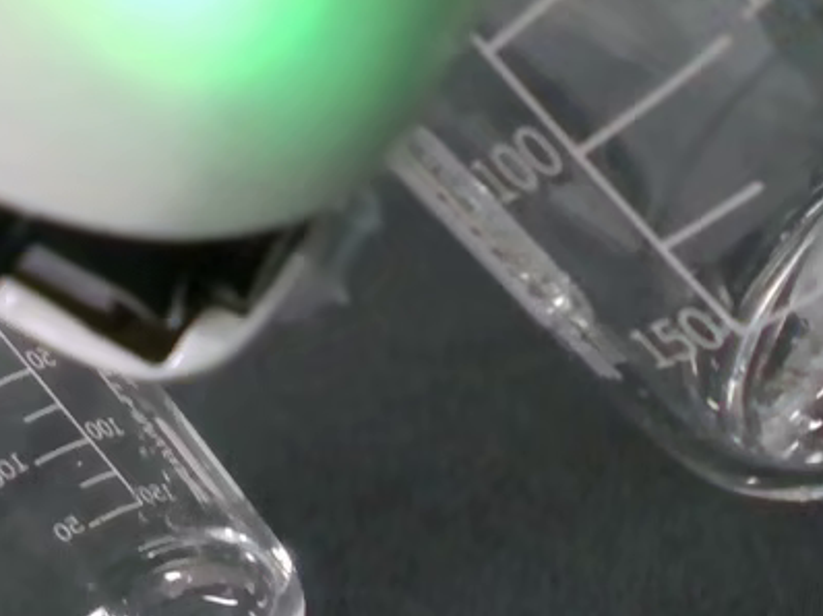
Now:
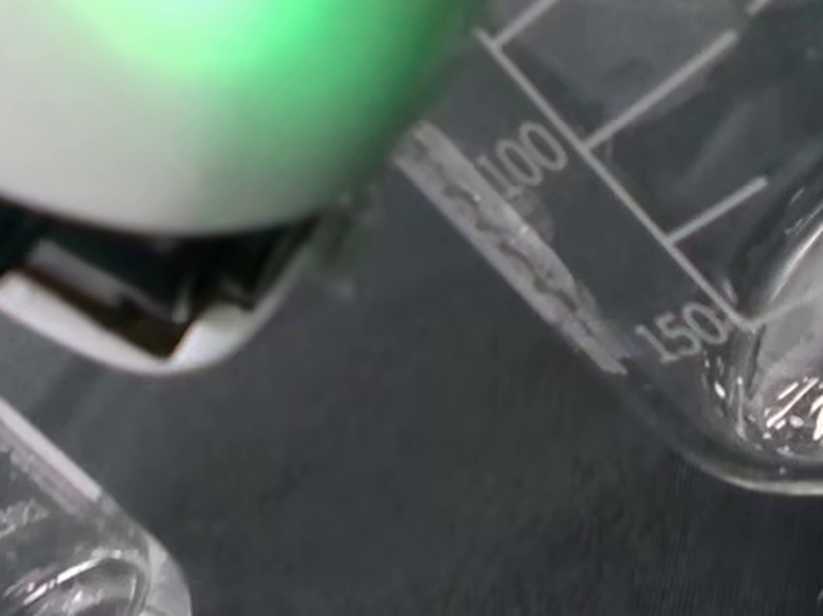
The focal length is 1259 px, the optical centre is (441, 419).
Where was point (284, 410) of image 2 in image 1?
[369, 424]
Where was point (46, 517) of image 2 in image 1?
[173, 500]
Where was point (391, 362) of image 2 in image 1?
[476, 401]
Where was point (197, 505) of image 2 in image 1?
[289, 499]
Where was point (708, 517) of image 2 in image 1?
[784, 605]
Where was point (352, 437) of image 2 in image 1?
[443, 465]
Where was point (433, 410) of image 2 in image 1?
[522, 457]
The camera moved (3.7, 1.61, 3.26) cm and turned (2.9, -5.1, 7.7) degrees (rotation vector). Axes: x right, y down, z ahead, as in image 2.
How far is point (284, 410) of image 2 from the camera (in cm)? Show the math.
Same point in image 1: (369, 424)
Lens distortion: small
With the camera's turn undone = (369, 424) rotated by (-2.9, 5.1, -7.7) degrees = (486, 490)
Parallax in x = 486 - 284 = 202 px
Pixels from centre = 486 - 441 = 45 px
Depth = (focal length * move right - pixels from centre * move ahead) / parallax = (1259 * 3.7 - 45 * 3.26) / 202 = (4658.3 - 146.7) / 202 = 4511.6 / 202 = 22.3 cm
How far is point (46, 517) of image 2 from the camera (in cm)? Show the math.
Same point in image 1: (173, 500)
Lens distortion: small
With the camera's turn undone = (173, 500) rotated by (-2.9, 5.1, -7.7) degrees = (304, 590)
Parallax in x = 304 - 46 = 258 px
Pixels from centre = 304 - 441 = -137 px
Depth = (focal length * move right - pixels from centre * move ahead) / parallax = (1259 * 3.7 - (-137) * 3.26) / 258 = (4658.3 - (-446.62)) / 258 = 5104.92 / 258 = 19.8 cm
